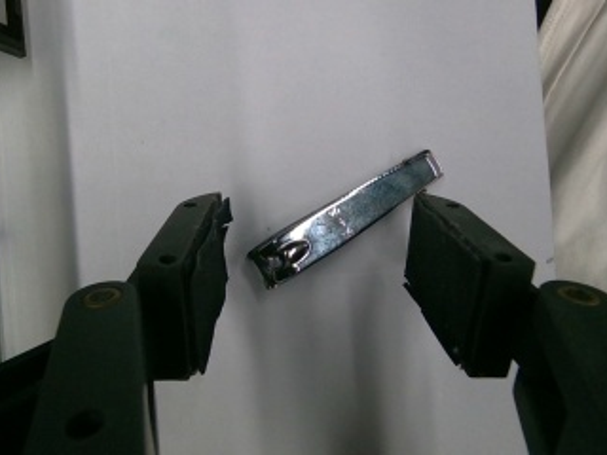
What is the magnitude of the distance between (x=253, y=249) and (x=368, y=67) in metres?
0.060

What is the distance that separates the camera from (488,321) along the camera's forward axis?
6.6 centimetres

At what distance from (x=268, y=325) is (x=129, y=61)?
0.270 ft

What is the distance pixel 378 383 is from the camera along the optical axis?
11.6 cm

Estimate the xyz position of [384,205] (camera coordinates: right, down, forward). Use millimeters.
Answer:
(21, -6, 109)

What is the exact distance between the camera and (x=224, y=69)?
11.3cm

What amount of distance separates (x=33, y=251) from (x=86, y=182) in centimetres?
2.4

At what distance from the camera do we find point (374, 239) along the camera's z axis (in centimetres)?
11.6

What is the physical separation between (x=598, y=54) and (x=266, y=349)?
8.09 inches

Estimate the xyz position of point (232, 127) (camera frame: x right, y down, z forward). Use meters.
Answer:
(-0.020, -0.028, 0.113)

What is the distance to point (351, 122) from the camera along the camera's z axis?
0.115 meters

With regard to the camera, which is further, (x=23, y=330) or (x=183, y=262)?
(x=23, y=330)

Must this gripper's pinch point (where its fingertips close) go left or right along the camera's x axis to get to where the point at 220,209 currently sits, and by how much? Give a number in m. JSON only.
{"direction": "left", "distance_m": 0.026}

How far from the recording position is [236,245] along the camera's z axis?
114 millimetres

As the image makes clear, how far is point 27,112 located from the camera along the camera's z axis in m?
0.110

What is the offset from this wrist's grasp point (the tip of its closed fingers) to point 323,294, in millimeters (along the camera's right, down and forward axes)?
(-1, 17, 3)

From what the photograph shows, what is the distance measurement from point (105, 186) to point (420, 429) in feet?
0.364

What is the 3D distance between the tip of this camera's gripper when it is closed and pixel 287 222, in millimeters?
12

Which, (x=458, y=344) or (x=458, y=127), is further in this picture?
(x=458, y=127)

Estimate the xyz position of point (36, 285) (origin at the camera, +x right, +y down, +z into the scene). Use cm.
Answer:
(-7.3, 1.6, 11.0)

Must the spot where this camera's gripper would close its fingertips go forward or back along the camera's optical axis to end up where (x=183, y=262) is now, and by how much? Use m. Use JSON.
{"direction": "back", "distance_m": 0.045}

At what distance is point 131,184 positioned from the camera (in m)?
0.112

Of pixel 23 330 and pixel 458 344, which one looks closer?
pixel 458 344

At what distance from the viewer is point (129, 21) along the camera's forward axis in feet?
0.366

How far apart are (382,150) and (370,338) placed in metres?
0.053
